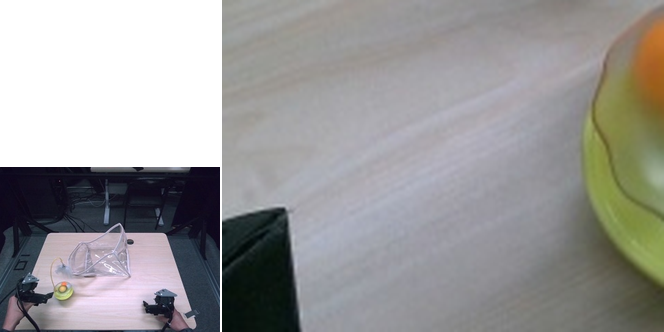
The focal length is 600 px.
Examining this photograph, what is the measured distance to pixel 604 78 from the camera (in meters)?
0.15

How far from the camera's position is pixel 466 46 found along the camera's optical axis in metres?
0.22

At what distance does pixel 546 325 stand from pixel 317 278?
73 mm

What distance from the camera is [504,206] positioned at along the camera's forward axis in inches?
7.63

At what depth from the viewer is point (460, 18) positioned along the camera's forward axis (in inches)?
8.94

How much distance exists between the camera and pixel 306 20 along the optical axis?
0.772 feet

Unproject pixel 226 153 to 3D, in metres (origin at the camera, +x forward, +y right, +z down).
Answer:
(0.216, -0.072, -0.004)

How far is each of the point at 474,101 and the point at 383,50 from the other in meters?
0.04

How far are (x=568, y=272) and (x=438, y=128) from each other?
2.61 inches

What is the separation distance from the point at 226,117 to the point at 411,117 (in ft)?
0.21

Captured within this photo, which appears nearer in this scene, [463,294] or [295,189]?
[463,294]

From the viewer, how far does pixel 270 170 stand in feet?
0.69

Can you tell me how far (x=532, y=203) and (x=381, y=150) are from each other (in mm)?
55

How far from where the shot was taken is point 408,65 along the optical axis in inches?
8.72

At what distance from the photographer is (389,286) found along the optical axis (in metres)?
0.19

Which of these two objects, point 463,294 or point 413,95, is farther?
point 413,95

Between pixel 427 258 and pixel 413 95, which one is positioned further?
pixel 413 95

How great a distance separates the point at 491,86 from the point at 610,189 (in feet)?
0.27

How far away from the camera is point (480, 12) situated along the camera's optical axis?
0.745 ft

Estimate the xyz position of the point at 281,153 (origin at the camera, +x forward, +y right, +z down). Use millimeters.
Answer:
(213, -53, -4)

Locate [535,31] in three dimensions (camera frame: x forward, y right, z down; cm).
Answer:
(22.0, 3.4, -4.9)
